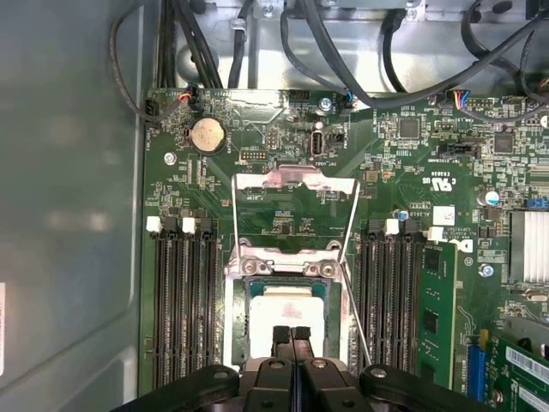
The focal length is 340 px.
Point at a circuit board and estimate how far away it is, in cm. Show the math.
Location: (439, 179)
Endpoints: (142, 241), (510, 244)
Size in the image = sqrt((510 - 142)^2 + (244 - 241)^2) = 368 px
Actual size: about 22.4 cm
Distance = focal length * actual size / size in the image = 340 * 22.4 / 368 = 20.7 cm
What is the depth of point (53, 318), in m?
0.132
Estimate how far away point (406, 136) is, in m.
0.207
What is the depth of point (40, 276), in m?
0.124
